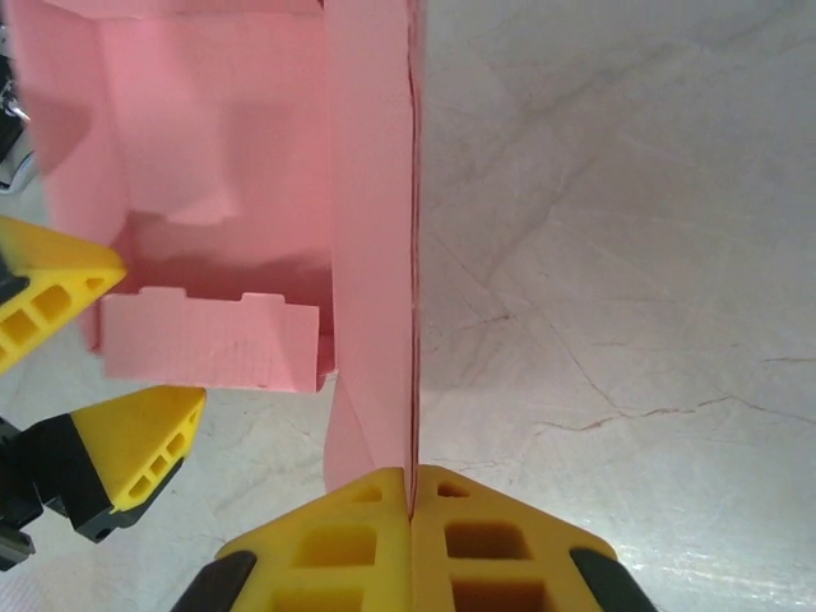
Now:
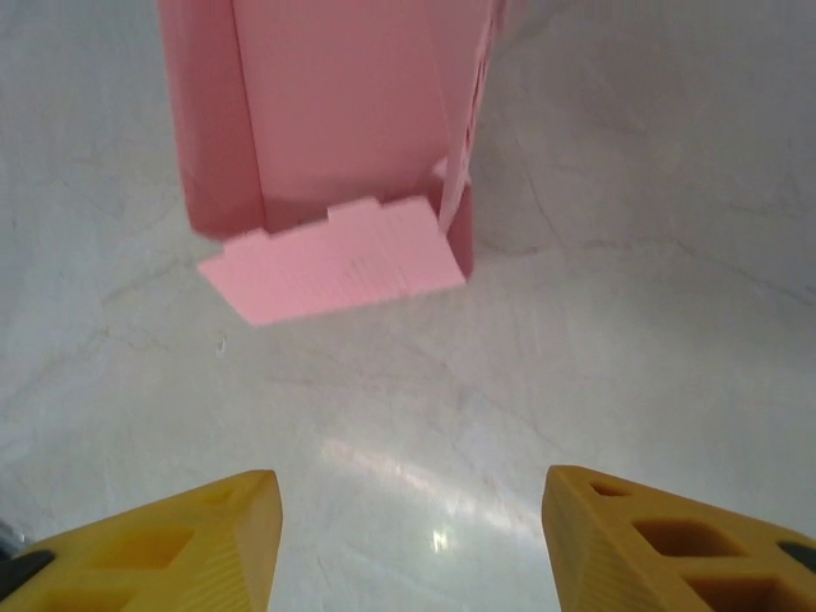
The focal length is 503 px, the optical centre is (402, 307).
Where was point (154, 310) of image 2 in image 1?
[261, 516]
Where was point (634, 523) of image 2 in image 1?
on the gripper
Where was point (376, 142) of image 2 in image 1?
[421, 342]
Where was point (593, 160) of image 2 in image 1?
[630, 332]
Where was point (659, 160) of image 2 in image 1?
[696, 323]
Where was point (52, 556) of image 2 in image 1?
on the gripper
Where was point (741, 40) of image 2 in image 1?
[739, 201]
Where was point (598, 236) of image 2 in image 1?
[658, 404]
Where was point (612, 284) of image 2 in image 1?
[687, 449]
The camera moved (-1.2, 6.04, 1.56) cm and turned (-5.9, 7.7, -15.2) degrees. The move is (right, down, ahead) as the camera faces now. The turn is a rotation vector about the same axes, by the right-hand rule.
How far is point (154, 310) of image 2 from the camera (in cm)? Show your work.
In image 1: (261, 516)
Lens distortion: small
Corrected for the turn = (261, 516) rotated by (5.9, -7.7, 15.2) degrees = (146, 414)
Disparity in y = 414 - 310 = 104 px
Pixels from centre = 414 - 307 = 107 px
Depth = (focal length · move down - pixels from centre · move ahead) / disparity = (503 · 6.04 - 107 · 1.56) / 104 = (3038.12 - 166.92) / 104 = 2871.2 / 104 = 27.6 cm
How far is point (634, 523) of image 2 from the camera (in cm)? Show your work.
In image 1: it moves with the camera, so can't triangulate
Depth ≈ 6.9 cm
